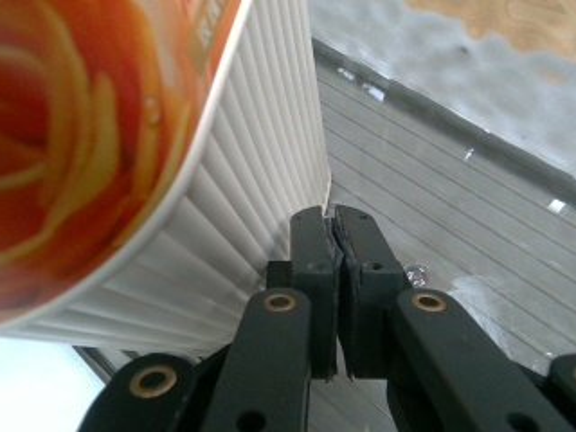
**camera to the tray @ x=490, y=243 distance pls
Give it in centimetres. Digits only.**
15.3

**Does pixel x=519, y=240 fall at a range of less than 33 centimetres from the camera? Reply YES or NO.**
YES.

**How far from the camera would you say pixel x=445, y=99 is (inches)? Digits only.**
6.8

